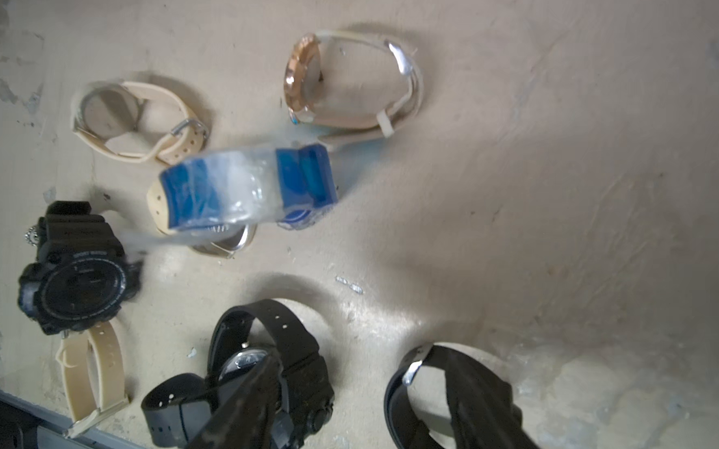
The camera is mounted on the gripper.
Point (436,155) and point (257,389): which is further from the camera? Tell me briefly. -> Point (436,155) is further.
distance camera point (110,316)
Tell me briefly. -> It's roughly 18.8 cm from the lens.
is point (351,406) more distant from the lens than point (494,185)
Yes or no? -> yes
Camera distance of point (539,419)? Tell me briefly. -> 13.5 cm.
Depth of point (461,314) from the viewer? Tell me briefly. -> It's about 14.1 cm away.
